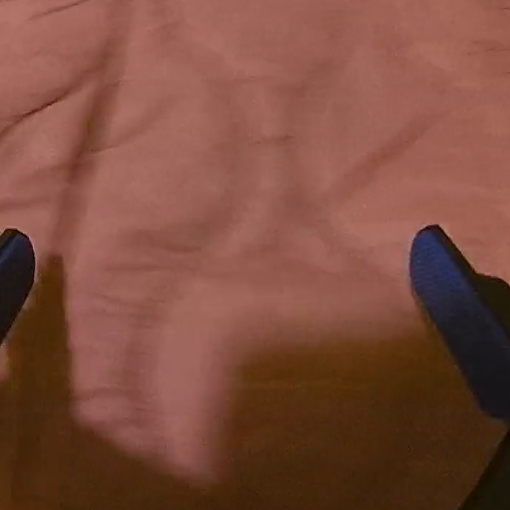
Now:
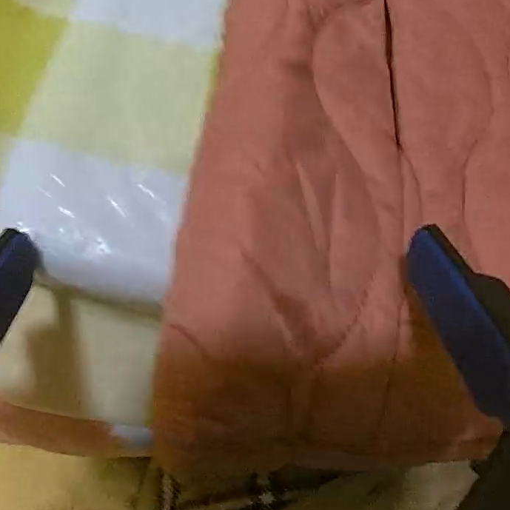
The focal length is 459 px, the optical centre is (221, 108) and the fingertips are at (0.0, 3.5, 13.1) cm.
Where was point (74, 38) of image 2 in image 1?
out of view
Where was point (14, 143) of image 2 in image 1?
out of view
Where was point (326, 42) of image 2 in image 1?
out of view
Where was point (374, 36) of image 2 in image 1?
[59, 146]
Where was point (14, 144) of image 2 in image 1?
out of view
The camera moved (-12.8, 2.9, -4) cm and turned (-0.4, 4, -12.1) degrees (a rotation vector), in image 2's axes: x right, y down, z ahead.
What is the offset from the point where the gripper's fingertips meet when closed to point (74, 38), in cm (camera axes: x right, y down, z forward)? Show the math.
Same point in image 1: out of view, so can't triangulate
Depth by eye ≈ 16.9 cm
Right of the camera ≈ -5.7 cm
Down from the camera ≈ -2.7 cm
Offset = (right, down, depth) - fingertips = (-5.7, -2.7, 16.9) - (0.0, 3.5, 13.1) = (-5.7, -6.2, 3.8) cm
Is that point where the fingertips would close? no
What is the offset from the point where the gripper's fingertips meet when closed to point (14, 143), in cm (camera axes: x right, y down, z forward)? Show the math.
Same point in image 1: out of view, so can't triangulate
Depth by eye ≈ 13.6 cm
Right of the camera ≈ -6.6 cm
Down from the camera ≈ 1.1 cm
Offset = (right, down, depth) - fingertips = (-6.6, 1.1, 13.6) - (0.0, 3.5, 13.1) = (-6.6, -2.4, 0.5) cm
Is that point where the fingertips would close? no
